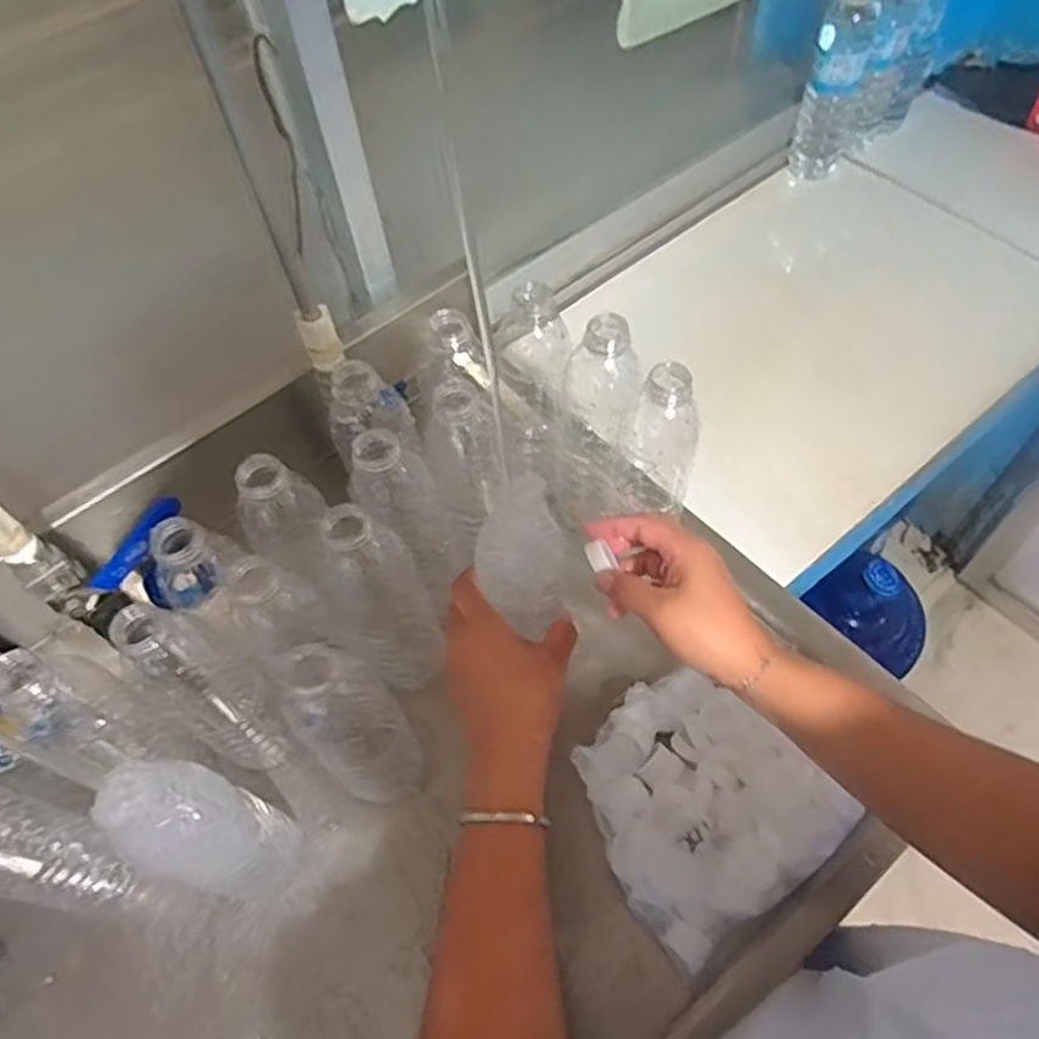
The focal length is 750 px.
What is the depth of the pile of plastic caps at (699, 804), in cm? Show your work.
Opposite edges: (607, 716), (788, 897)
Actual span ≈ 18.5 cm
Apparent span = sqrt((788 - 607)^2 + (897 - 716)^2) = 256 px
Distance from the camera = focal length * actual span / apparent span = 750 * 18.5 / 256 = 54.2 cm
